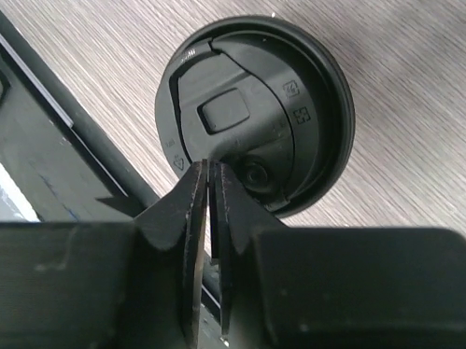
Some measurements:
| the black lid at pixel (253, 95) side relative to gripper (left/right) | right |
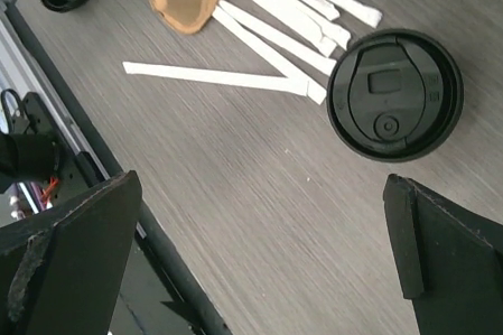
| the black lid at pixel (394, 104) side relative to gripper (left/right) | right |
